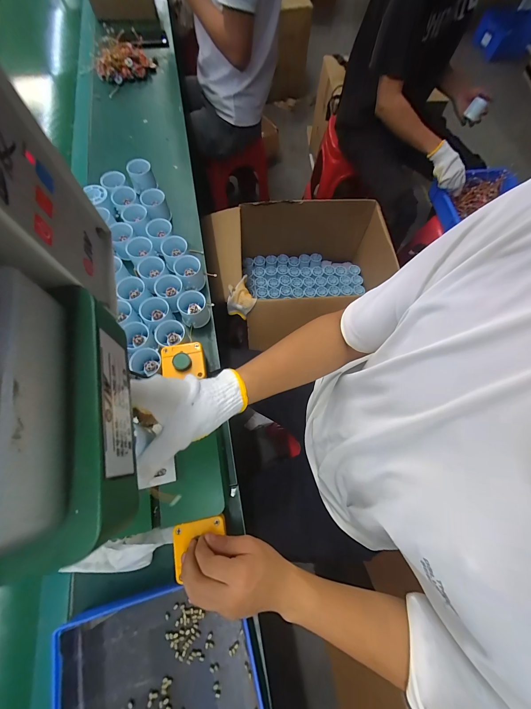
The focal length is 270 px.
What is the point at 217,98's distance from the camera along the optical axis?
1082 mm

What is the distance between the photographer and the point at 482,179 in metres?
1.064

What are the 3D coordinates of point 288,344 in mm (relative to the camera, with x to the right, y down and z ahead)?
(34, -15, 396)

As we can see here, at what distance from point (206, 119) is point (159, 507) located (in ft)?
4.406

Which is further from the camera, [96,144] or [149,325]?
[96,144]

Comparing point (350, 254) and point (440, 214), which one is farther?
point (350, 254)

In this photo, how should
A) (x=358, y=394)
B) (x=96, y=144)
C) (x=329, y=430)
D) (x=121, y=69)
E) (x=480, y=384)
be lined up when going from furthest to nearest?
(x=121, y=69) → (x=96, y=144) → (x=329, y=430) → (x=358, y=394) → (x=480, y=384)

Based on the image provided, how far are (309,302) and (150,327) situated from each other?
55.9 centimetres

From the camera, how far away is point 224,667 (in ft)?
1.168

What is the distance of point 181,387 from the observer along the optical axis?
30.5 centimetres

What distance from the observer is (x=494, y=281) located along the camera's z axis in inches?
8.16

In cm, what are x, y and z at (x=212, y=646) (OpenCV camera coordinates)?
(-7.1, 39.3, 36.2)

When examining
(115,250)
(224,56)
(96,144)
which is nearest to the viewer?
(115,250)

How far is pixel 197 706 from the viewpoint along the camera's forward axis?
0.342 metres

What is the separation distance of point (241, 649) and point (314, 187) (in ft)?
7.287

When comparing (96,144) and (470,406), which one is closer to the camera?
(470,406)

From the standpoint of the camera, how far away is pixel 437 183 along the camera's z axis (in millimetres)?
975

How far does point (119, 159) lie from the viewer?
0.738 meters

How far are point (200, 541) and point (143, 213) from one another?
24.29 inches

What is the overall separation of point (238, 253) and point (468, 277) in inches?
41.38

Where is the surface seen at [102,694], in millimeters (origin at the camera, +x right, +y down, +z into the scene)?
(-207, 432, 342)

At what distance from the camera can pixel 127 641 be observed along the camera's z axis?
359 millimetres

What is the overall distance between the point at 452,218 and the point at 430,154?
9.48 inches
